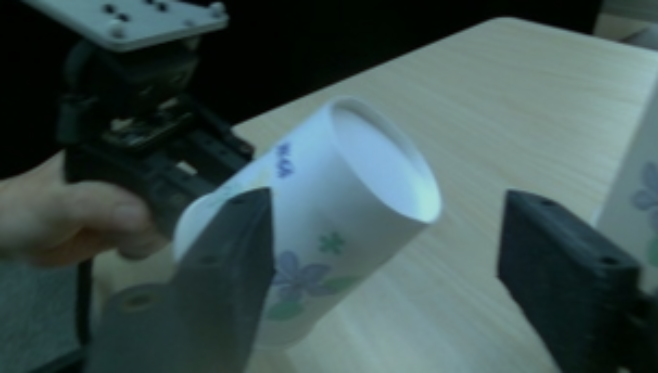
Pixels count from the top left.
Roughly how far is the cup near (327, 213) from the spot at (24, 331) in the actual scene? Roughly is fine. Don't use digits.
one hundred fifty-two centimetres
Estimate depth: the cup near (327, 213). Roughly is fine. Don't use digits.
fourteen centimetres
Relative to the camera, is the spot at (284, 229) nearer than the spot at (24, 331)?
yes
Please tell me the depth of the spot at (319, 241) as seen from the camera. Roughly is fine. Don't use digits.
fourteen centimetres
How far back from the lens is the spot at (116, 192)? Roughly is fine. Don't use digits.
twenty centimetres
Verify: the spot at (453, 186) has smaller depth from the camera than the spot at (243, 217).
no
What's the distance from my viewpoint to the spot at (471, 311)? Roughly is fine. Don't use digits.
twenty-six centimetres
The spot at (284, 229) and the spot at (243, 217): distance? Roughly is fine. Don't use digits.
six centimetres
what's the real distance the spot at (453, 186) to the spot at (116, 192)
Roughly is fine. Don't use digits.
twenty-five centimetres
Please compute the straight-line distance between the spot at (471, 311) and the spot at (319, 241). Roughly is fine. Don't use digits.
sixteen centimetres
